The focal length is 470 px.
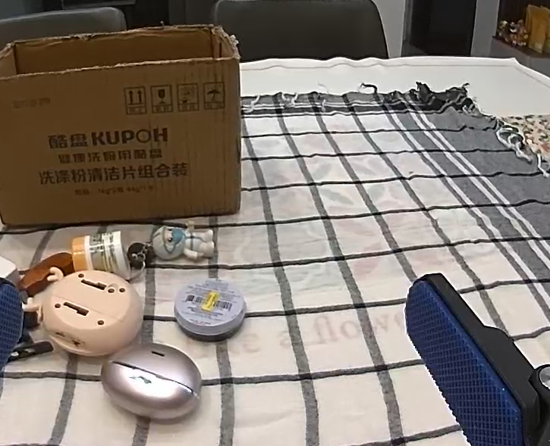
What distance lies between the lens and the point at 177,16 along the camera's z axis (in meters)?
1.72

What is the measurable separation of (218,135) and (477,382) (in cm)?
33.4

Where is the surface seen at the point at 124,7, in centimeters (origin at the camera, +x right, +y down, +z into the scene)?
(-111.9, -161.2, 311.0)

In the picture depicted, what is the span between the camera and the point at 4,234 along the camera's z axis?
395 millimetres

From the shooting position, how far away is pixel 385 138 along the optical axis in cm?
58.6

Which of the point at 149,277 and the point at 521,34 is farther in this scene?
the point at 521,34

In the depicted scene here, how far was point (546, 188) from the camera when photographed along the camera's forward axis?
0.49 meters

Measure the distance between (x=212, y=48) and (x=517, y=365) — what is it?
0.46 metres

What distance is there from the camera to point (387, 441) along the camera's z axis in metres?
0.26

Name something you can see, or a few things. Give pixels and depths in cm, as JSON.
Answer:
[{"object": "small bottle", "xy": [101, 250], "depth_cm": 33.6}, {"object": "silver oval case", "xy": [152, 382], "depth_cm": 25.9}, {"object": "figurine", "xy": [183, 241], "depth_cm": 38.1}, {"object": "cream round gadget", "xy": [92, 310], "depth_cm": 29.2}, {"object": "open cardboard box", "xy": [115, 138], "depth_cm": 36.7}, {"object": "round tin", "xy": [209, 307], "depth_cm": 32.4}]

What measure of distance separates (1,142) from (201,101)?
0.18m

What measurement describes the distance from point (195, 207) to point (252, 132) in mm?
198

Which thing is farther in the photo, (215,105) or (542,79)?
(542,79)

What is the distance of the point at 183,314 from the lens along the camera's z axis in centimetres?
31.7

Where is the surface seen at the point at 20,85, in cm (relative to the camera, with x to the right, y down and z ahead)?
(-20.2, -10.6, 32.1)

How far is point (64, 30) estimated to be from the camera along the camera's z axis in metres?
0.77

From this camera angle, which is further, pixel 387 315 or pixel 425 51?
pixel 425 51

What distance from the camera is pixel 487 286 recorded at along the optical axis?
1.217 ft
